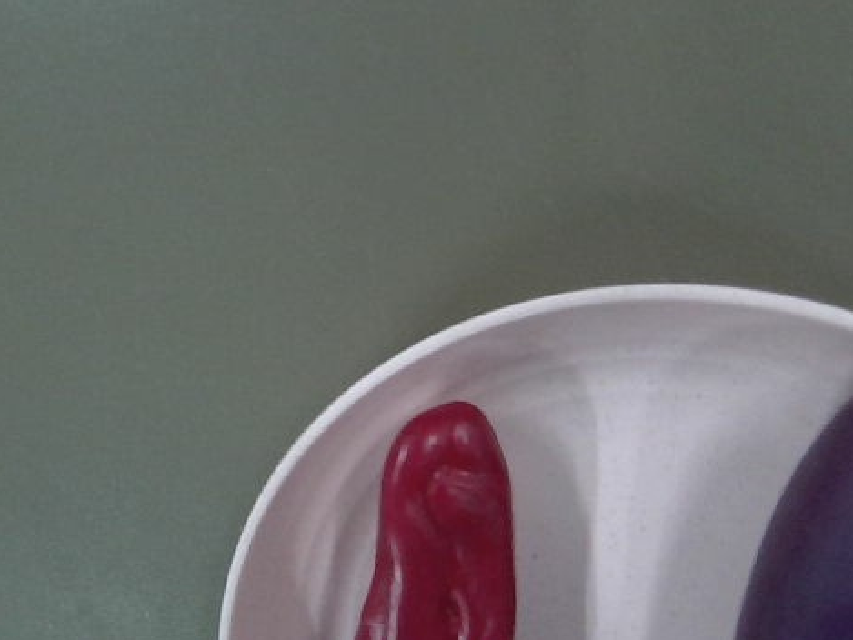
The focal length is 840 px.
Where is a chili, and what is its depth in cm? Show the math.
Pixel: (441, 620)
Edge pixels: (369, 588), (514, 600)
Size in the image = √((514 − 369)² + (600 − 588)²) = 145 px
Actual size ≈ 3.3 cm
Distance from the camera = focal length × actual size ÷ size in the image = 840 × 3.3 ÷ 145 = 19.1 cm
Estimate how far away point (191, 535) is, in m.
0.24
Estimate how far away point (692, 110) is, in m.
0.18
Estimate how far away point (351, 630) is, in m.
0.22
